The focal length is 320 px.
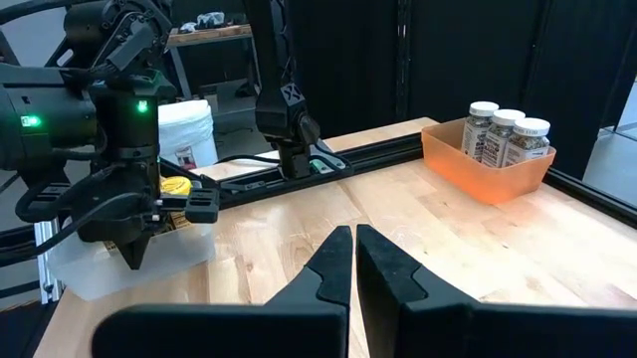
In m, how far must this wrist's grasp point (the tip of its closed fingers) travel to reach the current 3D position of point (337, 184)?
0.470

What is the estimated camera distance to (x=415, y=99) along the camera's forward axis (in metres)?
1.289

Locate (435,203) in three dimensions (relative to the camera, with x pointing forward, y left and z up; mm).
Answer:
(504, -182, -37)

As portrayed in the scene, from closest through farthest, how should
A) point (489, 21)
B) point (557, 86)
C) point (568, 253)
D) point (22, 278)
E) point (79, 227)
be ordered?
point (79, 227)
point (568, 253)
point (489, 21)
point (557, 86)
point (22, 278)

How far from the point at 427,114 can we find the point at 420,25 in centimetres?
34.4

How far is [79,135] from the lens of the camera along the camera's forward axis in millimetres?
262

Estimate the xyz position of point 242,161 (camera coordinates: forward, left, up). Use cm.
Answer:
(68.2, 16.2, 3.8)

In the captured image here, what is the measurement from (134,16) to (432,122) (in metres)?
0.675

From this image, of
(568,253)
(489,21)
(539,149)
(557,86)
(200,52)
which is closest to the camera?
(568,253)

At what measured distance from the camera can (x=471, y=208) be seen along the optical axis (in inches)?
19.00

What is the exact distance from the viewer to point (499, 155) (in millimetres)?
511

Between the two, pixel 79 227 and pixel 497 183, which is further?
pixel 497 183

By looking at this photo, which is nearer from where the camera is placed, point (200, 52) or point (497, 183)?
point (497, 183)

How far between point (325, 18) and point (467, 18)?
51.8cm

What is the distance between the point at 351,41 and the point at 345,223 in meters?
0.982

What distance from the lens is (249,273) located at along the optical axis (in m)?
0.411

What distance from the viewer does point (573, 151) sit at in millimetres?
1625

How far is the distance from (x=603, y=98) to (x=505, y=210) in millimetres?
1535

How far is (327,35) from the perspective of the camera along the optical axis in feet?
4.169

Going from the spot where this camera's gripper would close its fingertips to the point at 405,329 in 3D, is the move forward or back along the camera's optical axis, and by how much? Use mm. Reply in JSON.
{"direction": "back", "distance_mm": 53}

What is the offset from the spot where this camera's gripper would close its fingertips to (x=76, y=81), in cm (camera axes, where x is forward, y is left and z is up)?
(14.9, 20.7, 9.8)

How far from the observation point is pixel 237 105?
9.523ft

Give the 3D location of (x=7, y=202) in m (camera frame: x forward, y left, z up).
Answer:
(2.190, 2.136, -0.156)

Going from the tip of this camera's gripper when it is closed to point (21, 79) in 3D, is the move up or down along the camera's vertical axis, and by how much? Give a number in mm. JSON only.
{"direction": "up", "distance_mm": 93}

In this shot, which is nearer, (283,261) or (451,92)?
(283,261)

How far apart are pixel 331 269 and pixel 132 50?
288 mm

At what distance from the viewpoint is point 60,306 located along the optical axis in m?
0.391
